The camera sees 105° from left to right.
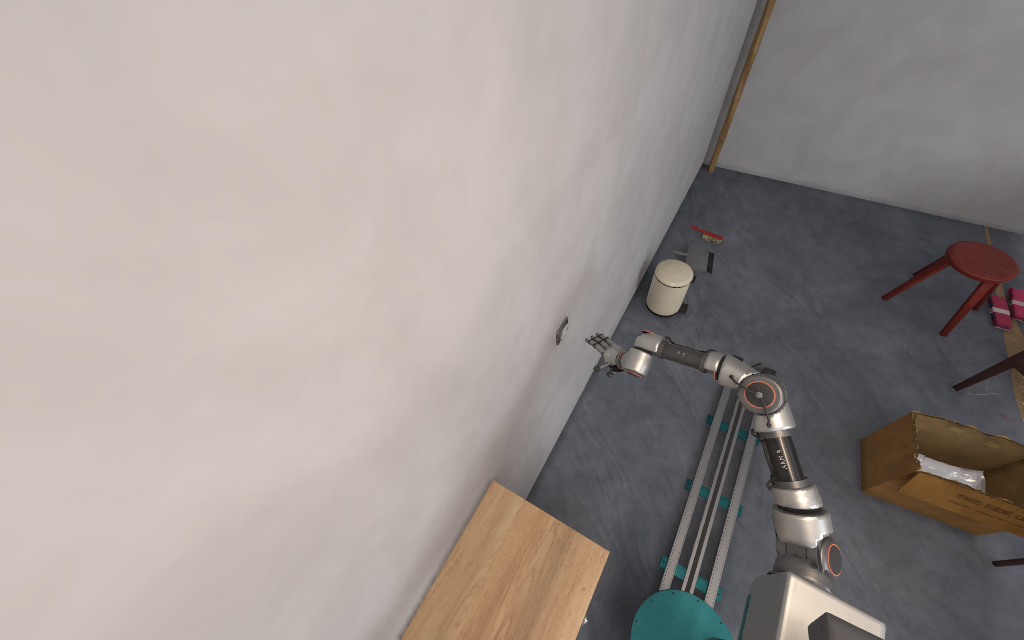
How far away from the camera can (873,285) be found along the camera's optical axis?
292.9 centimetres

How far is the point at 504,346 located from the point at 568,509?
158.2 cm

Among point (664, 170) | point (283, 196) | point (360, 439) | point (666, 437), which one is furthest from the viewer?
point (666, 437)

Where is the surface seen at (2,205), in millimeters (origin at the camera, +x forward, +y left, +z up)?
(231, 298, 67)

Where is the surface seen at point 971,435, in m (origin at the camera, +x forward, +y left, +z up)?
(1.924, -2.241, -0.563)

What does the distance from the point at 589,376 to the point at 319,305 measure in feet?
7.703

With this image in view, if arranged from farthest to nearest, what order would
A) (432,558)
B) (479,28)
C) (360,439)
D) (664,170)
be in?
1. (664,170)
2. (432,558)
3. (360,439)
4. (479,28)

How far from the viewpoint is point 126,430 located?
0.333 m

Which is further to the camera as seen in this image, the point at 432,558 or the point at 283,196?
the point at 432,558

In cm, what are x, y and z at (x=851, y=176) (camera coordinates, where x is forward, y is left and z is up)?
(339.4, -292.1, 123.5)

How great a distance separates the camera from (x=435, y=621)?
1.207 meters

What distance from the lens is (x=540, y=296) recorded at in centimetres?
114.0

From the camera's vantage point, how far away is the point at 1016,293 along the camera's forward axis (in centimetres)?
275.7

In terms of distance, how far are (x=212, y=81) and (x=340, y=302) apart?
0.812 ft

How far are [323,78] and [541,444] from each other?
1.921 meters

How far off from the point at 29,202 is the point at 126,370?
0.137 m

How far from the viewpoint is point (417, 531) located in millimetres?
995

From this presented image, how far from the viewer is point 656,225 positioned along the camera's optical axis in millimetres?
2724

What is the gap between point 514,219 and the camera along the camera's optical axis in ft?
2.663

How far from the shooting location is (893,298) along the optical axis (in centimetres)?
284.9

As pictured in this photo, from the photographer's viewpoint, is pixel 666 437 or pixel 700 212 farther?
pixel 700 212

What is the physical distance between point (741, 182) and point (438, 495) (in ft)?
13.154

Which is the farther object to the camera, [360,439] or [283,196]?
[360,439]
